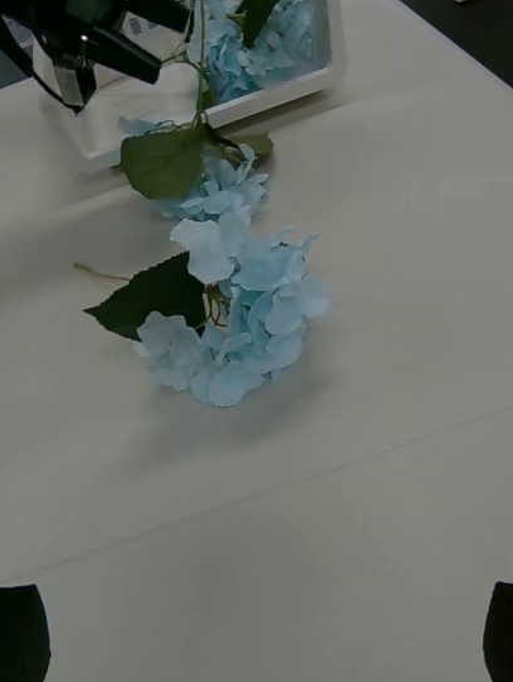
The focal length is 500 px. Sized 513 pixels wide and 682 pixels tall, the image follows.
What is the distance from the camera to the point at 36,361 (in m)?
0.487

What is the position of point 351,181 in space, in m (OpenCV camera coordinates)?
(0.103, -0.173, 0.543)

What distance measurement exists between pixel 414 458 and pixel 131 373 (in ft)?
0.830

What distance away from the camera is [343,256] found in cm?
48.1

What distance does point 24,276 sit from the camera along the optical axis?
0.570 meters

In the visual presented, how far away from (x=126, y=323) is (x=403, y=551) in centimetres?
24.1

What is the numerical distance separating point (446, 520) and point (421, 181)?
1.143 feet

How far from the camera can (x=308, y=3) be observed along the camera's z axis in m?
0.620

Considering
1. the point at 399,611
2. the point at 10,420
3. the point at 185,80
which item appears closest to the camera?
the point at 399,611

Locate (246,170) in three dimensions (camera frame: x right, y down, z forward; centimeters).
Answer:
(-1.1, -18.1, 53.2)

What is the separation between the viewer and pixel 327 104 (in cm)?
64.3

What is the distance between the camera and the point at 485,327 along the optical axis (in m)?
0.400

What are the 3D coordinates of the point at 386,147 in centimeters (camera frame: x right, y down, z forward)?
(14.7, -21.8, 56.5)

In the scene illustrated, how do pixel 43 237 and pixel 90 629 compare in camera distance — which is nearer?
pixel 90 629

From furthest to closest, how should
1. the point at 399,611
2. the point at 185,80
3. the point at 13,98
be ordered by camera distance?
the point at 13,98
the point at 185,80
the point at 399,611

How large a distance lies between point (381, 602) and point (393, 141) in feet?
1.571

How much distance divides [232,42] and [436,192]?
0.339m

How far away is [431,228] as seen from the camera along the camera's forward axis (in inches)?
18.79

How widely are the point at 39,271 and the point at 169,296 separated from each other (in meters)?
0.290

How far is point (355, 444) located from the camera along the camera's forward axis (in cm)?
36.6

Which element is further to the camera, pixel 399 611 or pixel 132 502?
pixel 132 502

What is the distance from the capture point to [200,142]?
1.760ft

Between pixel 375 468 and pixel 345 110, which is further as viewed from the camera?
pixel 345 110
